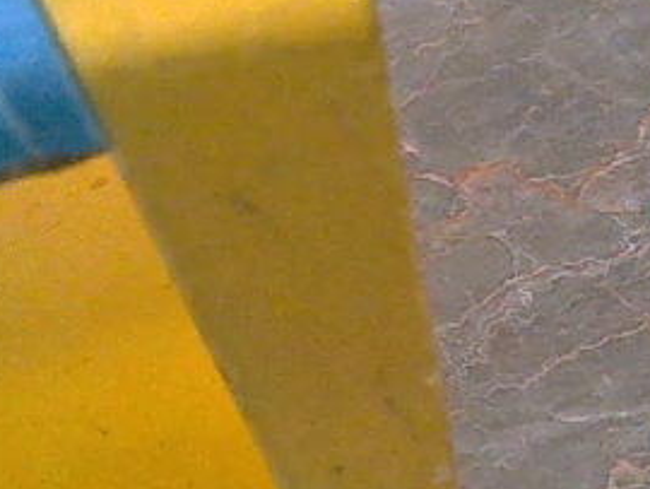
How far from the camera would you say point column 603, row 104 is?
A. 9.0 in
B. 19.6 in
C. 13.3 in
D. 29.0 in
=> A. 9.0 in
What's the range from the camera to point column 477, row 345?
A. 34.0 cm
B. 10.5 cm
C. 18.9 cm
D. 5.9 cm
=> C. 18.9 cm
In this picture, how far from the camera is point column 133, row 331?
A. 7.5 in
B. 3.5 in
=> A. 7.5 in
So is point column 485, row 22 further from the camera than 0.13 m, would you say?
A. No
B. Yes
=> B. Yes
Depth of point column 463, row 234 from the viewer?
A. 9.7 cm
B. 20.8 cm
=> B. 20.8 cm
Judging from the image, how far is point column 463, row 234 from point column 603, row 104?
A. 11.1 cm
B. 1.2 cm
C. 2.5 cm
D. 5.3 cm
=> D. 5.3 cm
